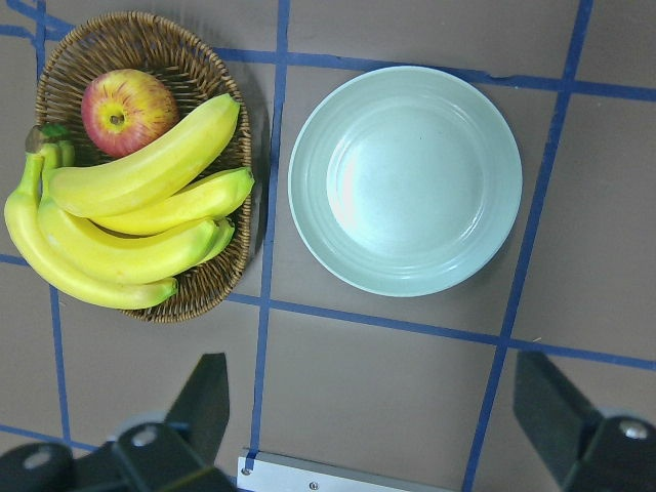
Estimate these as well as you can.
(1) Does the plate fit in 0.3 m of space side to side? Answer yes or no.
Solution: yes
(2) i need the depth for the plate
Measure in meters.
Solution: 0.423
